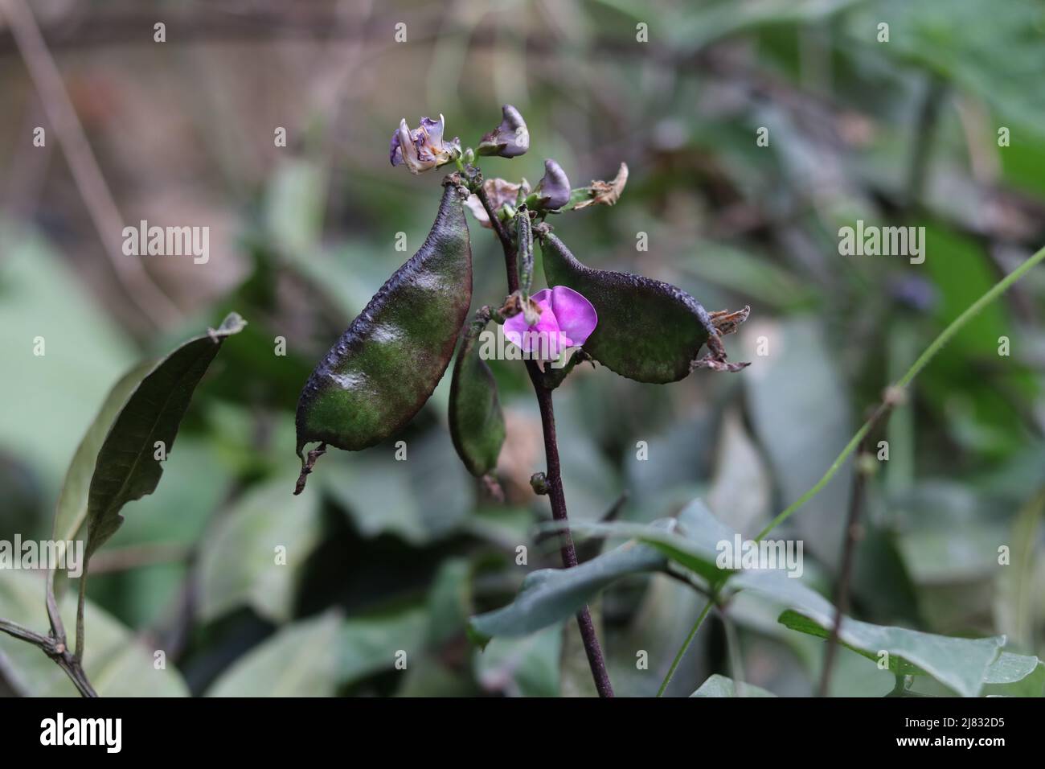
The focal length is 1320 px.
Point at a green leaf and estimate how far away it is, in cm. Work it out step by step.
Position in the image: (881, 639)
Opposite edges: (731, 581), (985, 672)
Size in pixels = √((985 - 731)² + (672 - 581)²) = 270 px
Physical size ≈ 4.9 cm
Depth = focal length · physical size / size in pixels = 1320 · 4.9 / 270 = 24.0 cm
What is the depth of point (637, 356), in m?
0.253
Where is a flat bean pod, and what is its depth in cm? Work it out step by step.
Position in the image: (393, 343)
Opposite edges: (303, 475), (462, 192)
Size in pixels = √((462 - 303)² + (475 - 192)²) = 325 px
Physical size ≈ 6.2 cm
Depth = focal length · physical size / size in pixels = 1320 · 6.2 / 325 = 25.2 cm
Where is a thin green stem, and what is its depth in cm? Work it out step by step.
Position in the image: (686, 646)
Opposite edges: (657, 696), (713, 595)
Size in pixels = √((713 - 657)² + (696 - 595)²) = 115 px
Physical size ≈ 2.2 cm
Depth = focal length · physical size / size in pixels = 1320 · 2.2 / 115 = 25.3 cm
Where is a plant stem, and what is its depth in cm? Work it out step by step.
Position in the image: (551, 455)
Opposite edges: (480, 174), (605, 694)
Size in pixels = √((605 - 480)² + (694 - 174)²) = 535 px
Physical size ≈ 10.3 cm
Depth = focal length · physical size / size in pixels = 1320 · 10.3 / 535 = 25.4 cm
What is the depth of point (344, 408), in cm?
25.0
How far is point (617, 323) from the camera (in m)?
0.255
